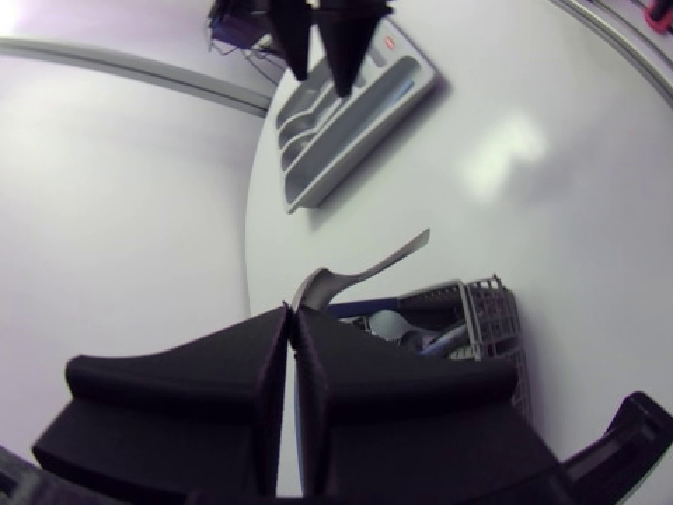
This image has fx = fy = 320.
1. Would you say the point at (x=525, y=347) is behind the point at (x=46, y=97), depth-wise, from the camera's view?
no
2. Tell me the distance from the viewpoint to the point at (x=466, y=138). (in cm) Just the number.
35.9
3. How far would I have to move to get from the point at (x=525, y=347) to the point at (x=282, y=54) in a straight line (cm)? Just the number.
36.7
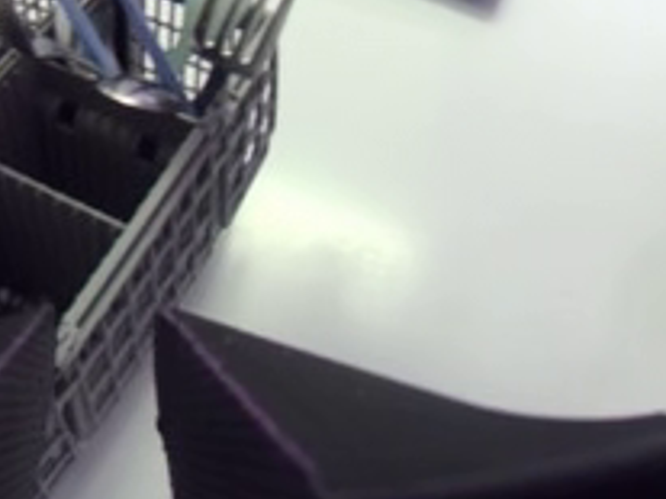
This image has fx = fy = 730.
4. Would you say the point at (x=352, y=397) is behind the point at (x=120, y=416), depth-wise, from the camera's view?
no
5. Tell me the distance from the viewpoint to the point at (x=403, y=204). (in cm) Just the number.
38.7
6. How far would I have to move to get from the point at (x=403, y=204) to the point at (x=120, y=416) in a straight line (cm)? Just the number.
18.1
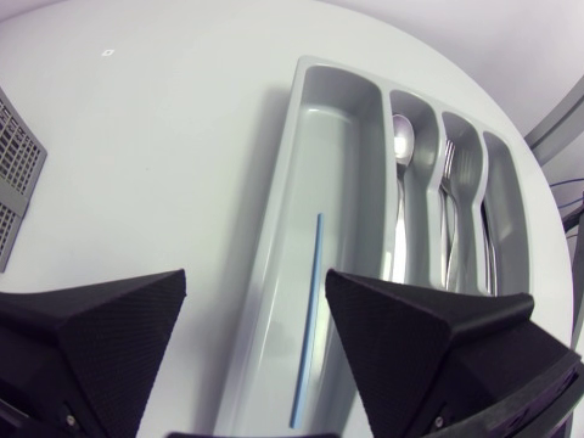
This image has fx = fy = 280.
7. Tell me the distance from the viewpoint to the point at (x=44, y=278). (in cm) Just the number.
16.7
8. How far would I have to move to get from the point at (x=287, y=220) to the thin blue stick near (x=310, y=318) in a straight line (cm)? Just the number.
8.1
